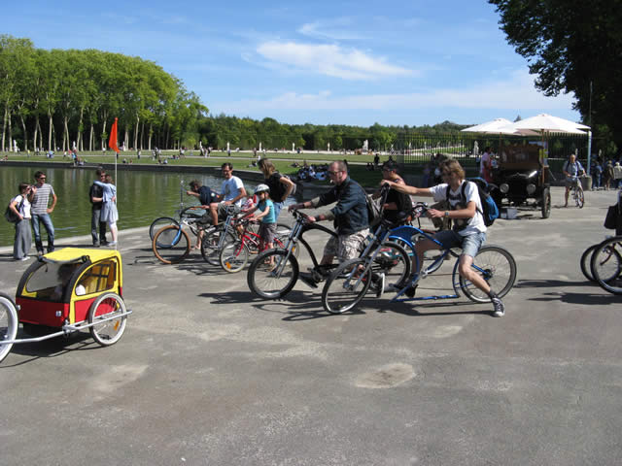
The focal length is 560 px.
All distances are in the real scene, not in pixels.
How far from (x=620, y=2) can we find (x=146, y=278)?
23834 millimetres

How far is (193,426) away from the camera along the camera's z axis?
3.96 metres

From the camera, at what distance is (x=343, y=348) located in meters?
5.56

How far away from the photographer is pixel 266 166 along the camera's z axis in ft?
30.0

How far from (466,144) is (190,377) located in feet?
113

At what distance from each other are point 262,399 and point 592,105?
4042 centimetres

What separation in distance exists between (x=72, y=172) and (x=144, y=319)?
2013 inches

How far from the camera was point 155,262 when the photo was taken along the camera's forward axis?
9852 millimetres

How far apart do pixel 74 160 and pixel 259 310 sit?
61603 millimetres

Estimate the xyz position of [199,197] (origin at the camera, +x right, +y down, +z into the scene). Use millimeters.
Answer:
(-2072, -660, 10484)

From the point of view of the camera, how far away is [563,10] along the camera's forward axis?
87.2ft

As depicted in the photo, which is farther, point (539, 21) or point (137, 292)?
point (539, 21)

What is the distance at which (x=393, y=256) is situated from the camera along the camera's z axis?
270 inches

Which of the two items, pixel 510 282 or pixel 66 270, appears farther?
pixel 510 282

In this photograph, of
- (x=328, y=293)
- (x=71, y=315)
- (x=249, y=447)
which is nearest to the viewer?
(x=249, y=447)

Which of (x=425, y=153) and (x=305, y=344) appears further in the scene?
(x=425, y=153)

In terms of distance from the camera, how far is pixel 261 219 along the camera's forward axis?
30.5 ft

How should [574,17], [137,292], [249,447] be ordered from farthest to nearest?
[574,17]
[137,292]
[249,447]

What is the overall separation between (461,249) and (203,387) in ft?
11.4

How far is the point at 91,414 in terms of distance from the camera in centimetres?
416

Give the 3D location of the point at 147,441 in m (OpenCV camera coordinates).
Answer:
(-1.09, 1.39, 3.76)

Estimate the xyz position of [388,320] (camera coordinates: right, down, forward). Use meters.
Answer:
(0.89, 1.01, 6.45)

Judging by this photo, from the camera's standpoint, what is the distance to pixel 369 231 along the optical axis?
764 cm
